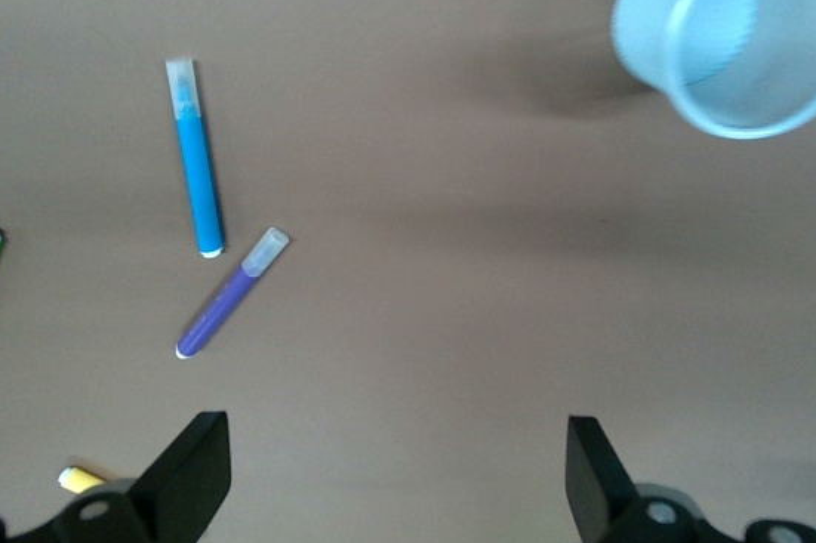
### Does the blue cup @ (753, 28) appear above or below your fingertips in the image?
Above.

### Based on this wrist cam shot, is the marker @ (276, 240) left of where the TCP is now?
Yes.

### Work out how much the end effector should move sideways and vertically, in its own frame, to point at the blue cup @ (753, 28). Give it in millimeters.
193 millimeters right / 151 millimeters up.

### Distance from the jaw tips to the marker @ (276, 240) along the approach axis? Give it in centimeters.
23.3 centimeters.

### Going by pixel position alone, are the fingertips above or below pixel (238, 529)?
Above.

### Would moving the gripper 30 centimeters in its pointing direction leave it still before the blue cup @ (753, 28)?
No.

